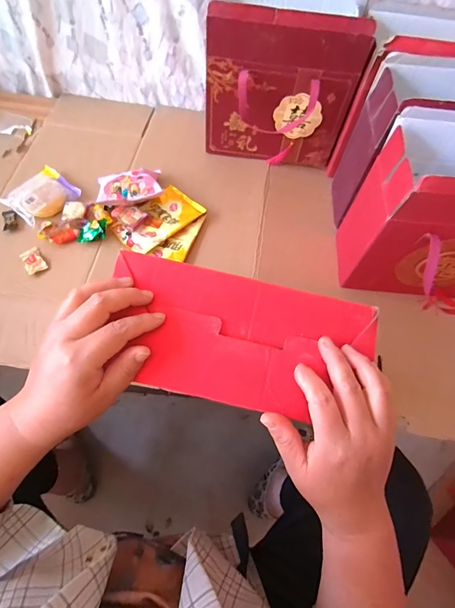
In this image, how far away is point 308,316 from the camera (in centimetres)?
34.7

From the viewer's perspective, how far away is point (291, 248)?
0.662 m

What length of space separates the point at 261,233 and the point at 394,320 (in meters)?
0.285

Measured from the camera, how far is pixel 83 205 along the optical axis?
65.9cm

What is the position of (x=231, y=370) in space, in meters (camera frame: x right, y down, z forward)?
(0.004, 0.062, 0.334)

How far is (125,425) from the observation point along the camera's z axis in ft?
3.166

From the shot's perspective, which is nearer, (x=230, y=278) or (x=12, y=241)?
(x=230, y=278)

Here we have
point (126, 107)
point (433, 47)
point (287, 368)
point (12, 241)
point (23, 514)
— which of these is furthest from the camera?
point (126, 107)

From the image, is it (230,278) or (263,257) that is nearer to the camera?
(230,278)

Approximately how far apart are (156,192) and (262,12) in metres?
0.316

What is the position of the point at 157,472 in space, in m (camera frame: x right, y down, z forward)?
(-0.182, 0.439, 0.927)

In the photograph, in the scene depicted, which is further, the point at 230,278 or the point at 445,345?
the point at 445,345

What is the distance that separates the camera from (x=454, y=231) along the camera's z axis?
49.0 cm

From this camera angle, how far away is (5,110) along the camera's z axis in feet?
2.591

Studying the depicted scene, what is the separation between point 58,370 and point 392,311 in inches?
21.92

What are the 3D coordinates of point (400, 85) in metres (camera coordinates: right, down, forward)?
(0.268, -0.338, 0.551)

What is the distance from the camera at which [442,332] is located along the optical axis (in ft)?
2.013

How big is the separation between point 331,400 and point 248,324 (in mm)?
102

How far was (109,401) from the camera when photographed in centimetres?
31.0

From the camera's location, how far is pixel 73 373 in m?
0.285

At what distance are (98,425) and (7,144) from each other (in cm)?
69.4

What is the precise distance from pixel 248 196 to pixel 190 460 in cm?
69.6

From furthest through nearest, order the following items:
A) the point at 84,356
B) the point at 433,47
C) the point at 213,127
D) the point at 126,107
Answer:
the point at 126,107, the point at 213,127, the point at 433,47, the point at 84,356
